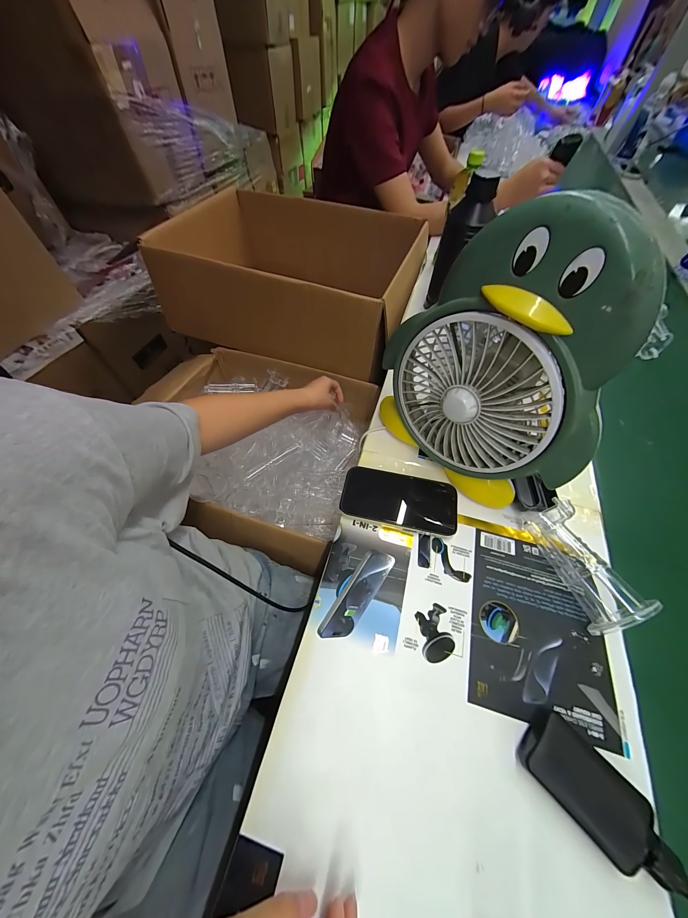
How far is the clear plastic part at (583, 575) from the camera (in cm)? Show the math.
Endpoints: (554, 499), (632, 627)
Actual size: about 16.9 cm
Size in pixels = sqrt((632 - 554)^2 + (627 - 499)^2) = 150 px
Focal length: about 290 px
Distance = focal length * actual size / size in pixels = 290 * 16.9 / 150 = 32.7 cm
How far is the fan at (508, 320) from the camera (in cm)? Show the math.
Endpoints: (589, 188), (455, 473)
Actual size: about 34.3 cm
Size in pixels = sqrt((589 - 455)^2 + (473 - 188)^2) = 315 px
Distance = focal length * actual size / size in pixels = 290 * 34.3 / 315 = 31.6 cm
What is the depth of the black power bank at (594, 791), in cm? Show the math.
Endpoints: (529, 723), (648, 854)
Actual size: about 15.3 cm
Size in pixels = sqrt((648 - 529)^2 + (854 - 723)^2) = 177 px
Distance = focal length * actual size / size in pixels = 290 * 15.3 / 177 = 25.1 cm
